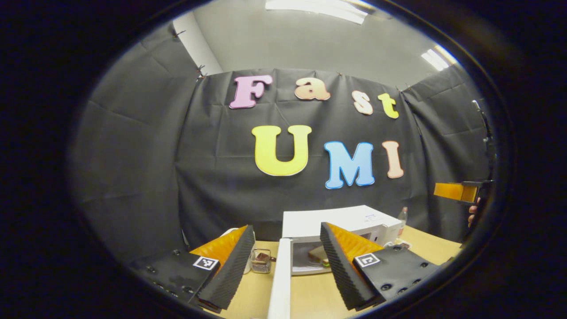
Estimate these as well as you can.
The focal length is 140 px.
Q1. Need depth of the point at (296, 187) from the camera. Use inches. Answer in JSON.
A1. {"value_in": 30.7}

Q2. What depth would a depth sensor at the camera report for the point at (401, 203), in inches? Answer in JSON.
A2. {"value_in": 29.5}

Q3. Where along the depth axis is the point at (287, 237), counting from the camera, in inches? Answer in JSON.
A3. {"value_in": 14.3}

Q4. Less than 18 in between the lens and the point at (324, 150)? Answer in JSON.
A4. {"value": false}

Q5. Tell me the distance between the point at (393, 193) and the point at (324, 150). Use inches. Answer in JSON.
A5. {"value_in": 25.3}

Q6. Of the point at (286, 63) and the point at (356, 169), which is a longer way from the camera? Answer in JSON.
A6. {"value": "point at (286, 63)"}

